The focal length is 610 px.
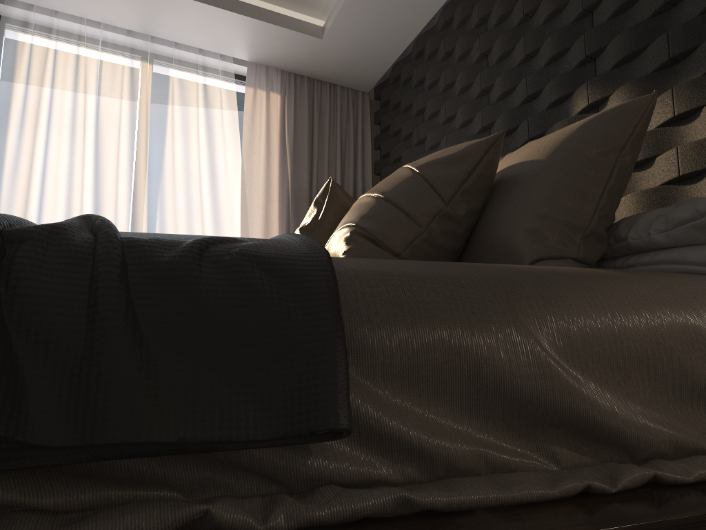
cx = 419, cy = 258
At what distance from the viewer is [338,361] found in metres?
0.67

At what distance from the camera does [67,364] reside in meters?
0.58

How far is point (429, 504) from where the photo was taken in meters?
0.67

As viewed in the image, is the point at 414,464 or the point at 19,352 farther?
the point at 414,464

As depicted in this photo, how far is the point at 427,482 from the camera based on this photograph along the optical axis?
73 centimetres

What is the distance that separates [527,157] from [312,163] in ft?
10.0

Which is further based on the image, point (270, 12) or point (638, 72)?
point (270, 12)

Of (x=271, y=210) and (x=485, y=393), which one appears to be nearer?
(x=485, y=393)

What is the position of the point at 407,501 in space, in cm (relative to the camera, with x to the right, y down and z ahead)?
(-1, 27, 67)

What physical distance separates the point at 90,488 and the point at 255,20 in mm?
3636

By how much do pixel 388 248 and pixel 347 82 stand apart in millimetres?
3379

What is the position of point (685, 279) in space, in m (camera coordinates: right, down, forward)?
(0.48, 0.04, 1.10)

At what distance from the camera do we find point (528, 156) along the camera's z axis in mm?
1575

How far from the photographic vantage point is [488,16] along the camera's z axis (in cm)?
317

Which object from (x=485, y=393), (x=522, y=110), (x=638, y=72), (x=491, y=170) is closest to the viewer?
(x=485, y=393)

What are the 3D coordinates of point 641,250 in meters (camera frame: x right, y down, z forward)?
(0.54, -0.02, 1.47)

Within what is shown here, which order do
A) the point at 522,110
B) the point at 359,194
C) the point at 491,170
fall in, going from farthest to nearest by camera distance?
the point at 359,194
the point at 522,110
the point at 491,170

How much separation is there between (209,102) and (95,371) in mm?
3848

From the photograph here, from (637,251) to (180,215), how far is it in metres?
3.18

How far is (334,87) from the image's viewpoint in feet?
15.2

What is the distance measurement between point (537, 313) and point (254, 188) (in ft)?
11.7

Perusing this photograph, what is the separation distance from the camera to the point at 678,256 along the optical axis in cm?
133

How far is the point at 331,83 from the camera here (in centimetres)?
462
